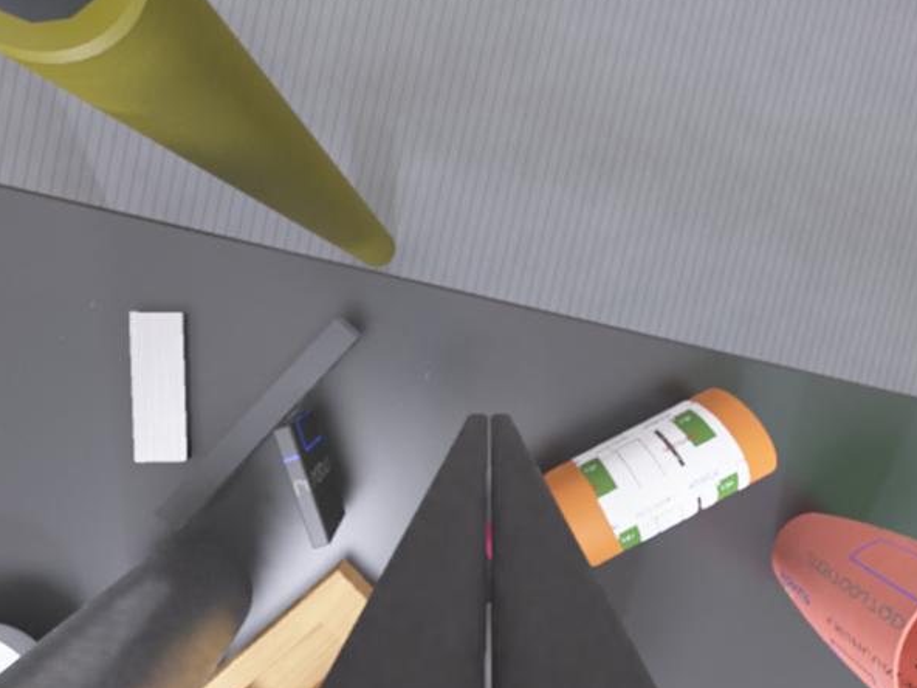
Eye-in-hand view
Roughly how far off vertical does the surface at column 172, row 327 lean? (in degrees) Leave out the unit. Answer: 90
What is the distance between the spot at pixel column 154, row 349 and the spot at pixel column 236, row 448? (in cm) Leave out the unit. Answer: 6
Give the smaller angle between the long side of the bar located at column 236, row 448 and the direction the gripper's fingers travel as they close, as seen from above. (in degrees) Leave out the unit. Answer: 47
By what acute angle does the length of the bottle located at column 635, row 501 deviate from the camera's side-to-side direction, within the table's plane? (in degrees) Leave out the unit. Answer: 26
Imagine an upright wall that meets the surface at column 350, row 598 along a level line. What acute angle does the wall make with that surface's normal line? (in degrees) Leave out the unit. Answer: 1
